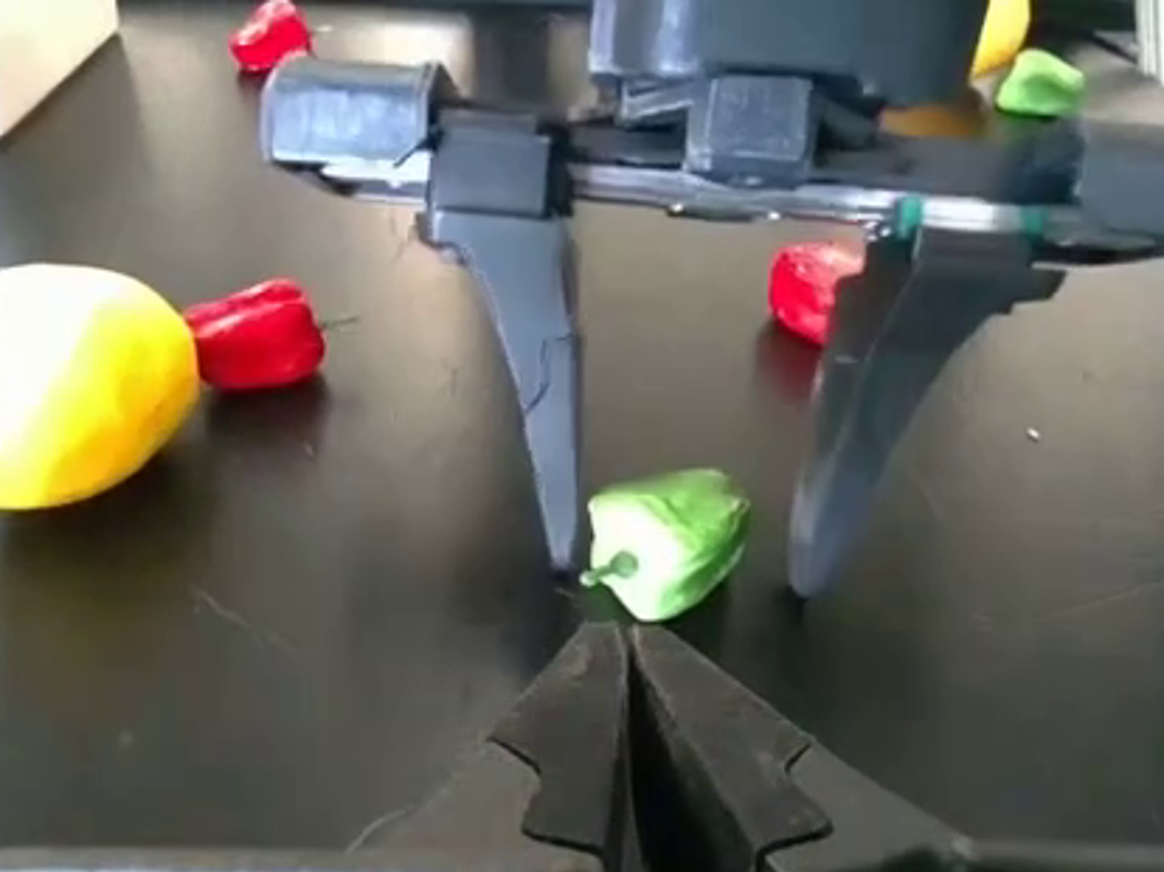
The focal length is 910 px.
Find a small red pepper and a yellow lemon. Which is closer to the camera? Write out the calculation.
Small red pepper: pixel (257, 336), depth ~ 23.2 cm
Yellow lemon: pixel (40, 375), depth ~ 17.7 cm
Comparison: 17.7 < 23.2
Closer to the camera: yellow lemon
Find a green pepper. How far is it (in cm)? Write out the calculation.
Position in the image: (670, 518)
Edges: (591, 545), (743, 545)
Apparent size = 743 - 591 = 152 px
Real size ~ 3.3 cm
Depth = focal length * real size / apparent size = 910 * 3.3 / 152 = 19.8 cm
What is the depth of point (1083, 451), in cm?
24.8
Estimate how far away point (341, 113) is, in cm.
16.1
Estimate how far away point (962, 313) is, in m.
0.168
